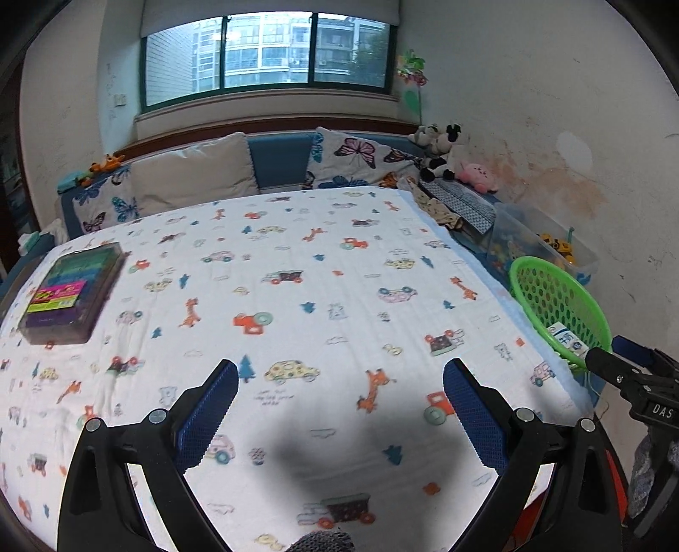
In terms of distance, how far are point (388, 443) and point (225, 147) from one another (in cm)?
122.2

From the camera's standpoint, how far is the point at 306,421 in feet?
0.669

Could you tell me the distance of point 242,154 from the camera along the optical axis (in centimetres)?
103.1

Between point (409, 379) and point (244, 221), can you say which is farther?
point (244, 221)

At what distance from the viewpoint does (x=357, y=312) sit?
1.010 ft

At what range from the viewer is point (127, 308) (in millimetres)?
284

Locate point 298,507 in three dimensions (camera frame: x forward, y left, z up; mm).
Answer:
(145, 30, -166)

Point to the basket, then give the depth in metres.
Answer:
(556, 297), 0.428 metres

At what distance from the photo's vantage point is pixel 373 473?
0.171 metres

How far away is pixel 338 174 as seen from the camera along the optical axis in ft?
3.800

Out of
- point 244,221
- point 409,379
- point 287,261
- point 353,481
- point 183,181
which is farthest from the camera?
point 183,181

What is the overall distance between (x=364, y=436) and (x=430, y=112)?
6.071 ft

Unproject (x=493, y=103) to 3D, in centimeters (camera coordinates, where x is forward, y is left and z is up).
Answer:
(91.0, -79.9, 95.6)

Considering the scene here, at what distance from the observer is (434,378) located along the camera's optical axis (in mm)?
242

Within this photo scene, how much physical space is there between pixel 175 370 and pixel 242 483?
0.447 ft

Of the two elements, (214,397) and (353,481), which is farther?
(353,481)

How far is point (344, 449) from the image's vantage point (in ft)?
0.611

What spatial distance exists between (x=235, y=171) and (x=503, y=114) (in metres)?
1.338

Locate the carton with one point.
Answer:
(567,338)
